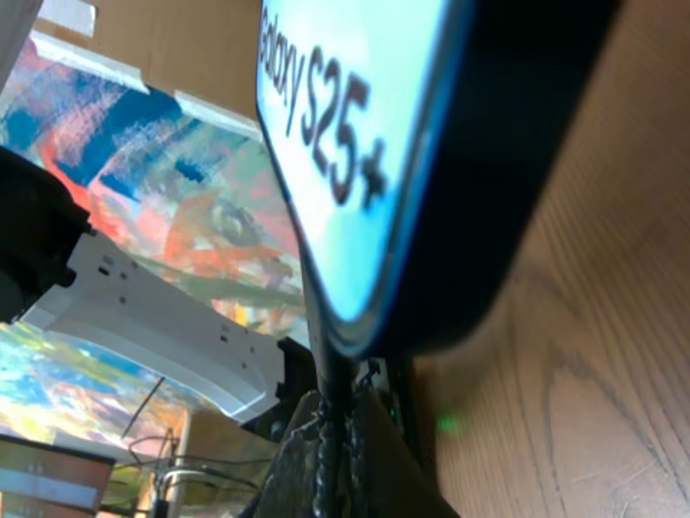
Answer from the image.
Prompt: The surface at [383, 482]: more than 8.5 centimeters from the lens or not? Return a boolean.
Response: False

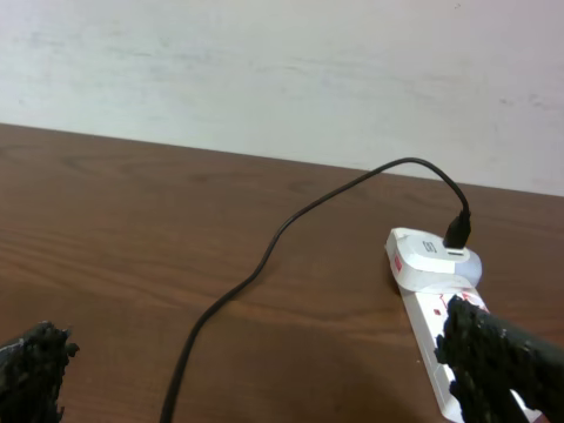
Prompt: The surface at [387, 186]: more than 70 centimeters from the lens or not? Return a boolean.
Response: False

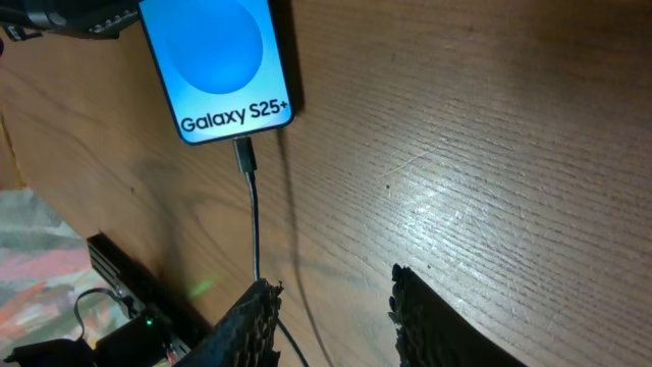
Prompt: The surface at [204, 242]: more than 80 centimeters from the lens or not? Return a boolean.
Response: False

